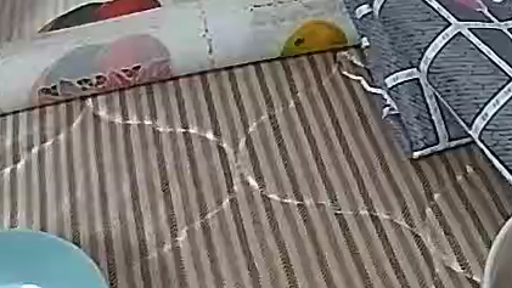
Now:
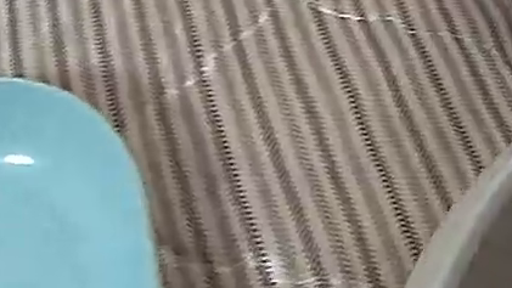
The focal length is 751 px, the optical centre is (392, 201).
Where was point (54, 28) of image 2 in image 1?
[72, 205]
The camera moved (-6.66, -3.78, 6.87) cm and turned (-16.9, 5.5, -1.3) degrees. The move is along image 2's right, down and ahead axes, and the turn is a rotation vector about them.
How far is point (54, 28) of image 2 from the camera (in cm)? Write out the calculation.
In image 1: (72, 205)
Lens distortion: too large to triangulate
Depth: about 24.4 cm
